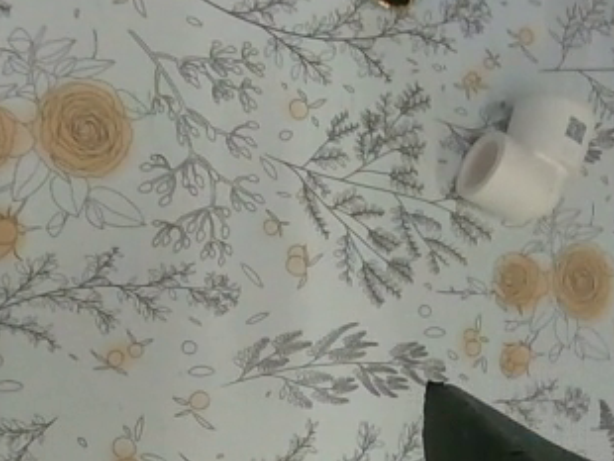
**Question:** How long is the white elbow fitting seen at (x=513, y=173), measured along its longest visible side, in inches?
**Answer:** 2.4 inches

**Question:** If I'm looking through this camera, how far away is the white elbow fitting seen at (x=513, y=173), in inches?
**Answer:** 13.5 inches

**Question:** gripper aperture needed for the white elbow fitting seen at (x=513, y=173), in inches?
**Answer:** 1.6 inches

